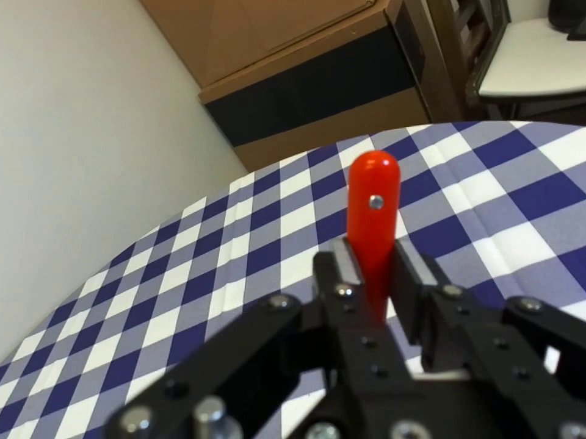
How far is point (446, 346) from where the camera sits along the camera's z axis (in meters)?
0.116

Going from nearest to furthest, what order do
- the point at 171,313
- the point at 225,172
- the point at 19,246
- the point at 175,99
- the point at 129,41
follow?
the point at 171,313 < the point at 19,246 < the point at 129,41 < the point at 175,99 < the point at 225,172

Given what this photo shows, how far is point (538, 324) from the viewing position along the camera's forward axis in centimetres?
11.5

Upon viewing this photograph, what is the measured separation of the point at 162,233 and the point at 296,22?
691 millimetres

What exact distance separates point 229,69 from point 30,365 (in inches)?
36.16

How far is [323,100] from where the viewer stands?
1.170 m

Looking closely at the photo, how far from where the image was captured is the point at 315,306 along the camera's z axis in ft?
0.418

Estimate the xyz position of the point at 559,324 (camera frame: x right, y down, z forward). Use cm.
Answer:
(6.8, 2.7, 11.5)

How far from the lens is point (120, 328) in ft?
1.810

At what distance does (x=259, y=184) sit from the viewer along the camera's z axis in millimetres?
649

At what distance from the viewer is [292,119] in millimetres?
1240

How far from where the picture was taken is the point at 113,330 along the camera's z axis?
55.5 cm

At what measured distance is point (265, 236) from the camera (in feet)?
1.747

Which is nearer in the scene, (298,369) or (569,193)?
(298,369)

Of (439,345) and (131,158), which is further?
(131,158)

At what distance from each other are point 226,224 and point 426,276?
490 millimetres

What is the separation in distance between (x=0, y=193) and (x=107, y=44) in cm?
47.2

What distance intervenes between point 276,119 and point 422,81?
403 millimetres

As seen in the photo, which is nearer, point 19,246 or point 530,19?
point 19,246

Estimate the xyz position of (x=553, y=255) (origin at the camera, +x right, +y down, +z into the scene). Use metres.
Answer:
(0.180, 0.025, 0.312)

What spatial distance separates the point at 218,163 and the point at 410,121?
0.548m

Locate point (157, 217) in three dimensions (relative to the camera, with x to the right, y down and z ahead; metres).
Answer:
(-0.317, -0.004, 1.043)

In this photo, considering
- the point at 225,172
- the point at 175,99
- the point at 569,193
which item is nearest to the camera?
the point at 569,193
